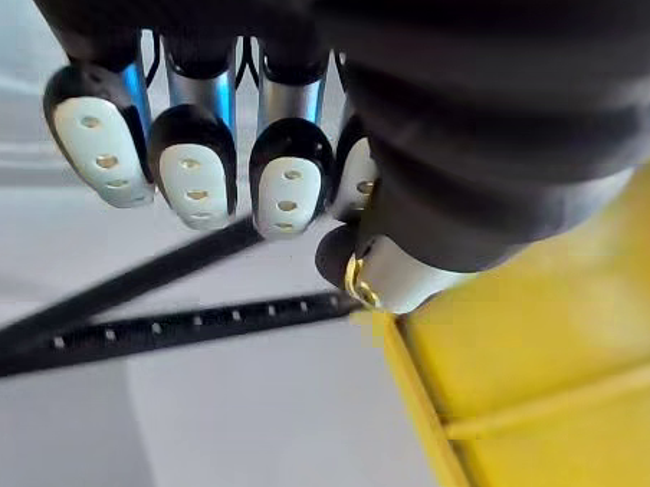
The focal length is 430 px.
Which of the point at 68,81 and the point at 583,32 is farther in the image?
the point at 68,81

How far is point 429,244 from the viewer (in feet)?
0.312

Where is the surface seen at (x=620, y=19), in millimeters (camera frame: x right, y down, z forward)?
(35, -26, 53)

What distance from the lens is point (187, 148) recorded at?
97mm

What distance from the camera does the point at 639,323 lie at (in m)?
0.241

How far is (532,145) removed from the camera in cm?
6.5

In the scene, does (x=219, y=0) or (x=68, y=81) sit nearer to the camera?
(x=219, y=0)

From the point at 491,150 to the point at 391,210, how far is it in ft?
0.107

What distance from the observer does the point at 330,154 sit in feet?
0.328

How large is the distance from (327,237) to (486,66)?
88 mm

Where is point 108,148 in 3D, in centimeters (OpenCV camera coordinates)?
(-5.3, -2.3, 10.4)

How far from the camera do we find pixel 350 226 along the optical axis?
0.406 ft

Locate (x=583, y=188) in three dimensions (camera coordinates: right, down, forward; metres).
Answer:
(0.042, -0.009, 0.074)

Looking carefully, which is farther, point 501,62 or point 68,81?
point 68,81

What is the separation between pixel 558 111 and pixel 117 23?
0.068 metres

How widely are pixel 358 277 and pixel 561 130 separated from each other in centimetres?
6.5

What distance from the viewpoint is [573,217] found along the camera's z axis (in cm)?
8.0

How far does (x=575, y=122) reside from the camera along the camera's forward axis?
6.3 centimetres

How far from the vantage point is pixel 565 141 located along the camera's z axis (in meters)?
0.064

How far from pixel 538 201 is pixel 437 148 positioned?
0.072ft
